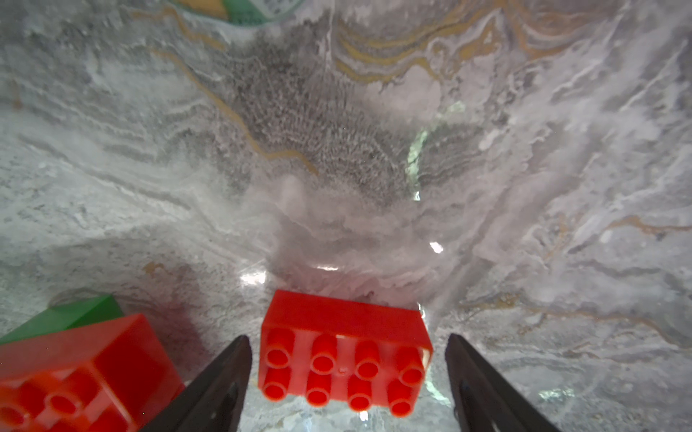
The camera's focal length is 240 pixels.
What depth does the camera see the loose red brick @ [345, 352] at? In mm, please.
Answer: 89 mm
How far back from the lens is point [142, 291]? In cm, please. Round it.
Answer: 10 cm
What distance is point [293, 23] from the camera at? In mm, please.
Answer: 74 mm
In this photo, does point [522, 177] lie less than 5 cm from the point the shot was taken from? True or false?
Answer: false
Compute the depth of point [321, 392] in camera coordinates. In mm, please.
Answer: 93 mm
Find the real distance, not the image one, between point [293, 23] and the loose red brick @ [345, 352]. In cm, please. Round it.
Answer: 10 cm
